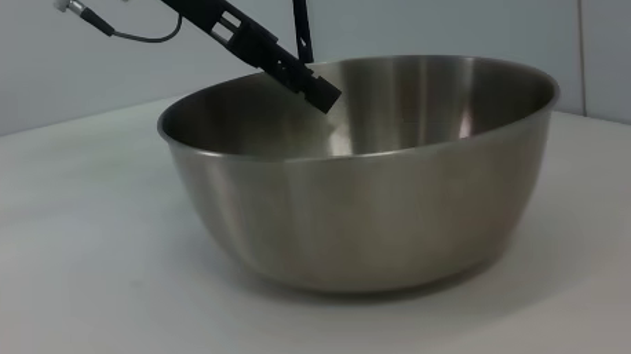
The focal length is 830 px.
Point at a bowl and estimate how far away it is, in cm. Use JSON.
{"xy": [398, 190], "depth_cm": 39.6}
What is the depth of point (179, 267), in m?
0.52
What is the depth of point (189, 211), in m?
0.61
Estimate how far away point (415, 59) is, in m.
0.58
